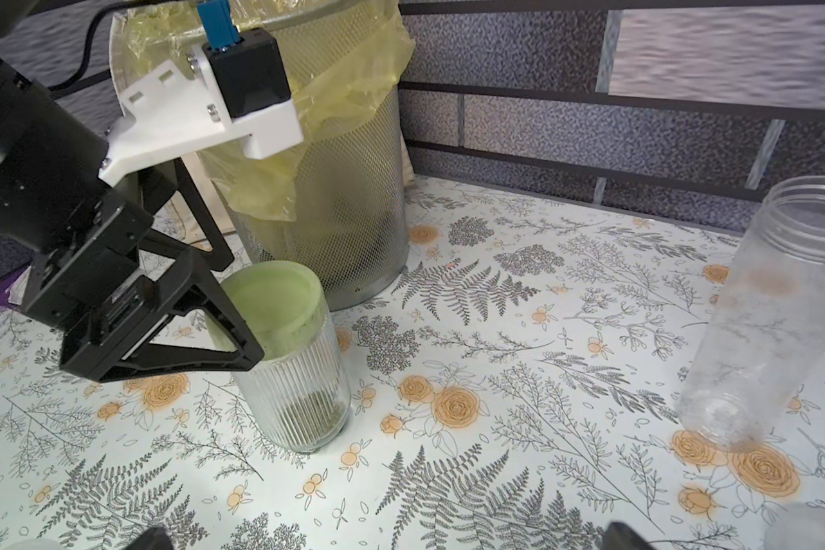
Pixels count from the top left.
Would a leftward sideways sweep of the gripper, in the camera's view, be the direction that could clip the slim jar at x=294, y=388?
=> yes
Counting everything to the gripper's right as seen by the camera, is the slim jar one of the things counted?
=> no
